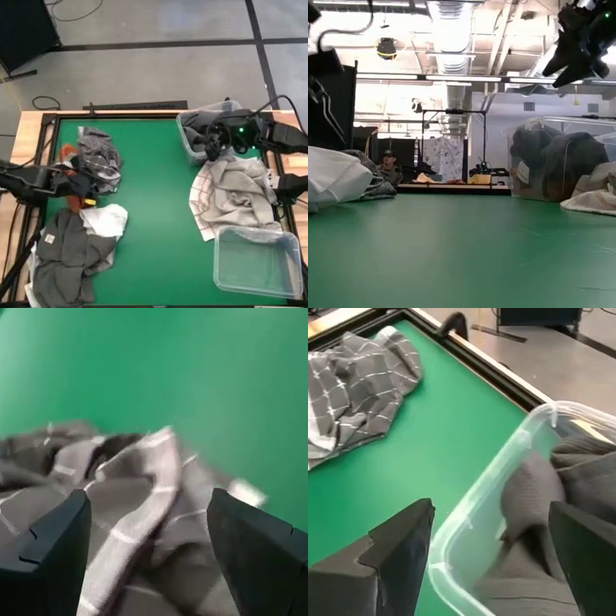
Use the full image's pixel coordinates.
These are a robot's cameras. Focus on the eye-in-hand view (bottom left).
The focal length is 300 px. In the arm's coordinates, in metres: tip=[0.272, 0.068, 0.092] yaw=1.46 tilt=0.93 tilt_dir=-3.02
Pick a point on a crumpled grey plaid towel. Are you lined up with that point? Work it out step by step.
Crumpled grey plaid towel: at (54, 478)
Where the gripper would land, going straight down: (171, 540)
Error right in the image ≈ -0.072 m
Error up in the image ≈ 0.046 m
Image right, in the arm's axes = (cos(yaw), sin(yaw)) = (cos(1.46), sin(1.46)) = (0.111, 0.994)
Image up, in the arm's axes = (-sin(yaw), cos(yaw)) = (-0.994, 0.111)
Move = error right * image right + error up * image up = -0.072 * (0.111, 0.994) + 0.046 * (-0.994, 0.111) = (-0.054, -0.066) m
New position = tip + move = (0.272, 0.068) + (-0.054, -0.066) = (0.218, 0.002) m
Length of the move = sqrt((-0.054)^2 + (-0.066)^2) = 0.085 m
Lined up (within 0.02 m)? 0.085 >= 0.02, so no
